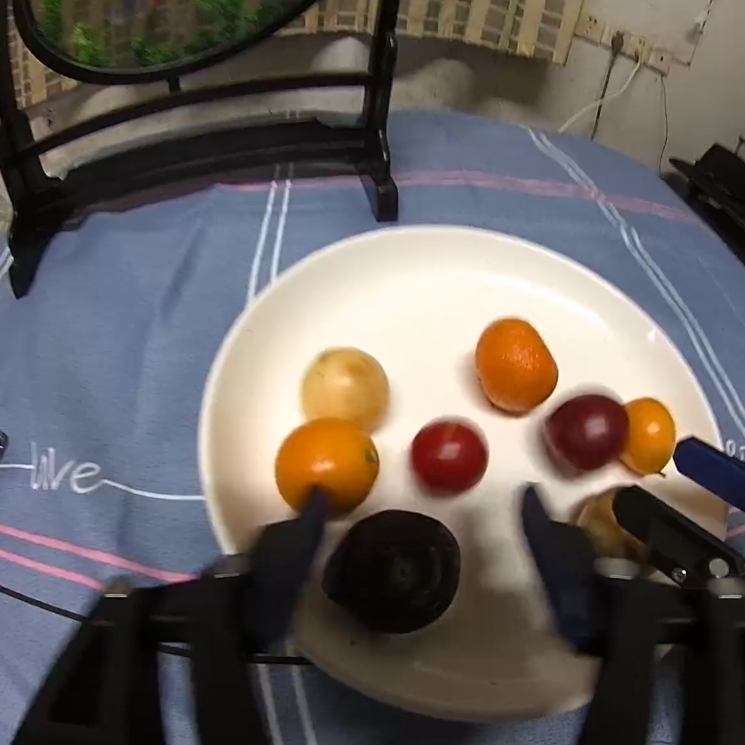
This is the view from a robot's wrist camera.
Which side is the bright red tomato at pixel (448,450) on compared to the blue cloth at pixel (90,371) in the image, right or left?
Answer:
right
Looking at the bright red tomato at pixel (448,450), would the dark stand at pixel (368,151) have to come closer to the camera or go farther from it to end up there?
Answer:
closer
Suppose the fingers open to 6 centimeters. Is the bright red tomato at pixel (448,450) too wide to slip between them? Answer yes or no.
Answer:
no
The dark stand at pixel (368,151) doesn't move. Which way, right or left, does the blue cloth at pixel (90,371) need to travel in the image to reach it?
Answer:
right
